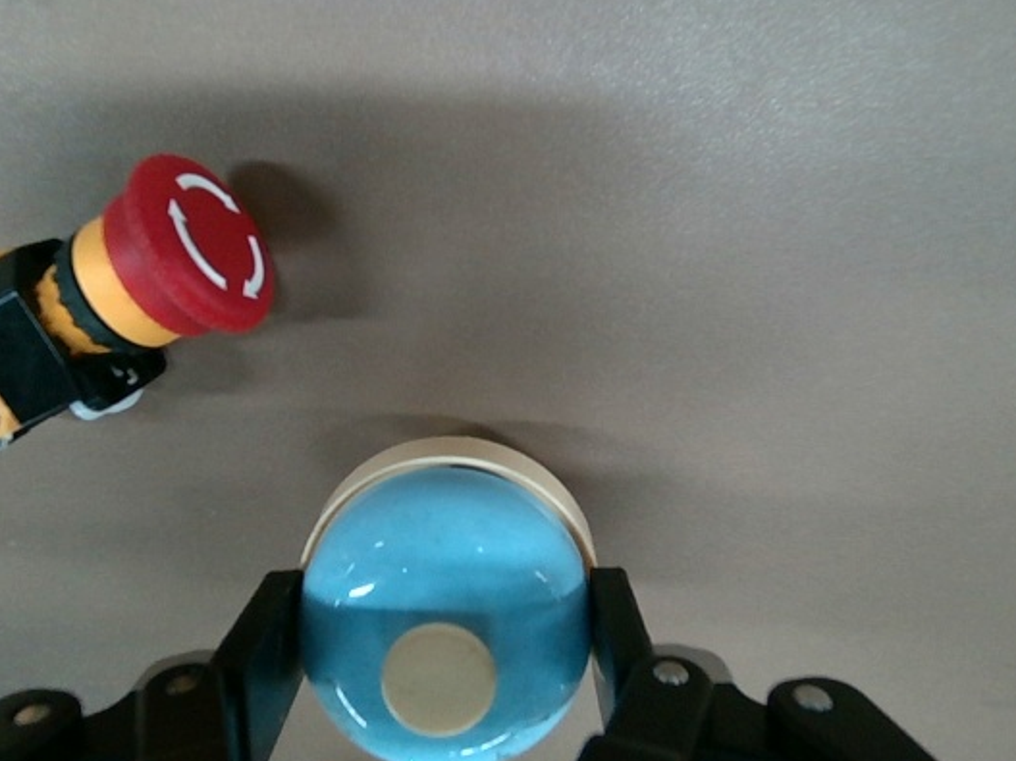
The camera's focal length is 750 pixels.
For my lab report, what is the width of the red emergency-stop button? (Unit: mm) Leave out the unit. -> 35
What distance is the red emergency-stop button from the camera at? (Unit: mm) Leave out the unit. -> 138
